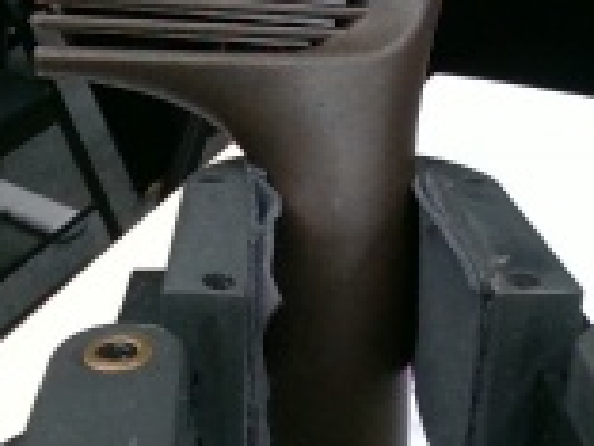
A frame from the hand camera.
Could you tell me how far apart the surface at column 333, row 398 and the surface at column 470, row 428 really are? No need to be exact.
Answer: Best guess: 2 cm.
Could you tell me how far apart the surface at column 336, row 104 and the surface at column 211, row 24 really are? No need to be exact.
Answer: Best guess: 2 cm.
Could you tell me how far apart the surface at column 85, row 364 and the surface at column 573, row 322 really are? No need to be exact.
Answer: Best guess: 5 cm.
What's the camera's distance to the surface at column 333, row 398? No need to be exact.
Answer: 10 cm, roughly.
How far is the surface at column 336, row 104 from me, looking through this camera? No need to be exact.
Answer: Estimated at 10 cm.
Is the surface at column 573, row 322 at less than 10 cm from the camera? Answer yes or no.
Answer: yes
